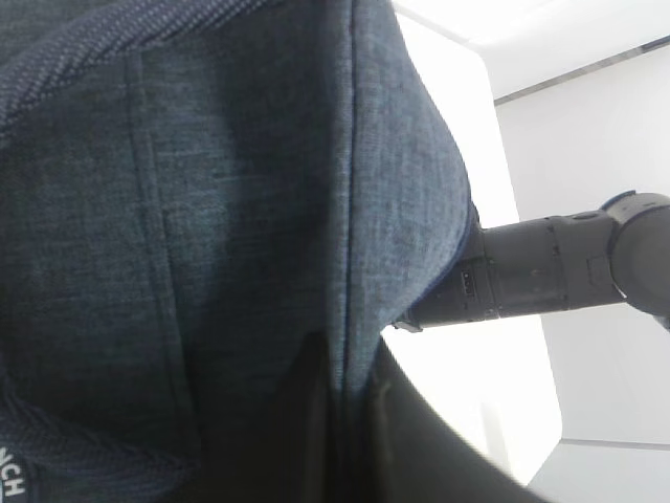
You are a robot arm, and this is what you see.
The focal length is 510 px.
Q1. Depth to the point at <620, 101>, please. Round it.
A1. 78 centimeters

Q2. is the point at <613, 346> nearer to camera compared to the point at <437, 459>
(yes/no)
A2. no

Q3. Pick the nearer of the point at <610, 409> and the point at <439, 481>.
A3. the point at <439, 481>

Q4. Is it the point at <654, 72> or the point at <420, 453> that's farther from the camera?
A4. the point at <654, 72>

